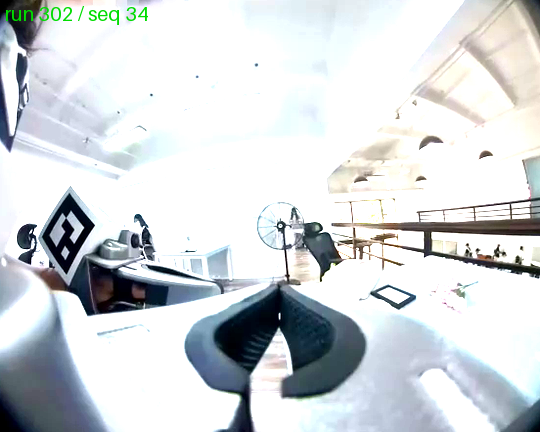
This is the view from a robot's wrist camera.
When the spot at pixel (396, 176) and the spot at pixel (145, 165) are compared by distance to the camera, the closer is the spot at pixel (145, 165).
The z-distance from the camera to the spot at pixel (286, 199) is 331 cm.
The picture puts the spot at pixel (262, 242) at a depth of 297 cm.
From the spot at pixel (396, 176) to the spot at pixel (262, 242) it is 541 cm.
